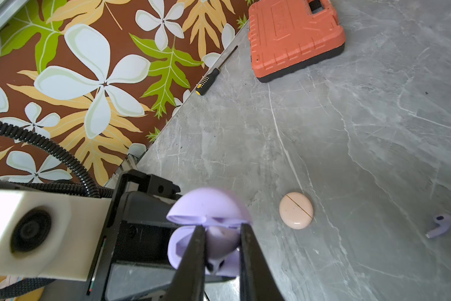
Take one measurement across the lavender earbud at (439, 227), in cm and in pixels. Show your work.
True span ≈ 2.9 cm
Edge pixels: (434, 237), (446, 214)
Apparent span = √((446 - 434)² + (237 - 214)²) = 26 px
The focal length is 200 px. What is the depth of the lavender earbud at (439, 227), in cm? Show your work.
Distance from the camera = focal length · true span / apparent span = 200 · 2.9 / 26 = 22.3 cm
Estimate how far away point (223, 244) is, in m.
0.083
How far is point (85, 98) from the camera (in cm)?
51.6
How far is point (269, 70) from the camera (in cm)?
44.7
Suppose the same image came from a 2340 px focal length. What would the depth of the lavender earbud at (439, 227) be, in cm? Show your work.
Distance from the camera = focal length · true span / apparent span = 2340 · 2.9 / 26 = 261.0 cm
